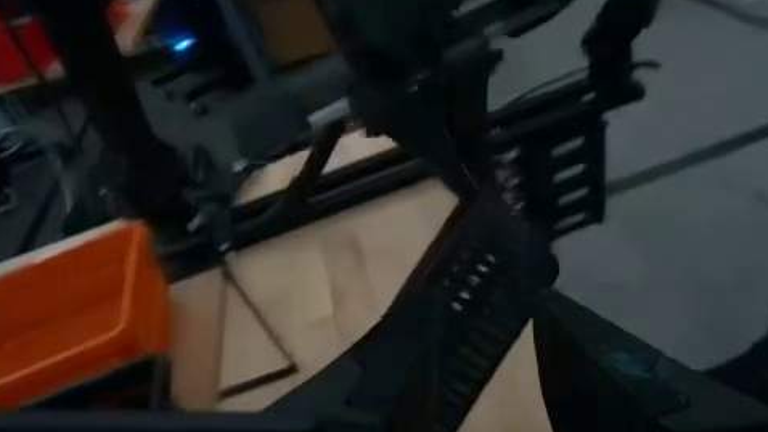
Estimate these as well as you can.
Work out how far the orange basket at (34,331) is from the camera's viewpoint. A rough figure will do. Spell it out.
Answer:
fifteen inches
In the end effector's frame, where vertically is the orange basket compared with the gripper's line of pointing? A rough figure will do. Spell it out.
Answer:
six inches down
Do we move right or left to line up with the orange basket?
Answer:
left
